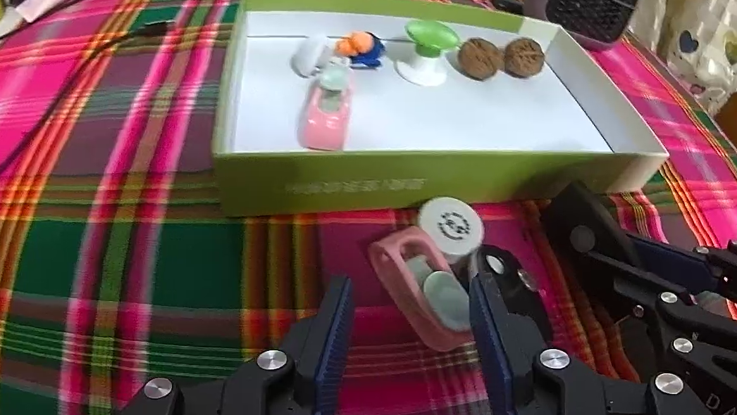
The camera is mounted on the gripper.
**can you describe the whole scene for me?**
a shallow green box with a white inside sits on a colourful plaid cloth, holding two walnuts, a pink item and a few other small things. in front of it are a pink holder-like object, a round white lid and a shiny black item. black gripper fingers reach in from the bottom, and more black mechanical parts show on the right.

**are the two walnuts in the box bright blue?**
no, they're brown

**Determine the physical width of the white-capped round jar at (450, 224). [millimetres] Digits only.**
27

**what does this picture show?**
a black robot gripper reaching toward a pink object and other small items on a plaid cloth, next to an open box of little things.

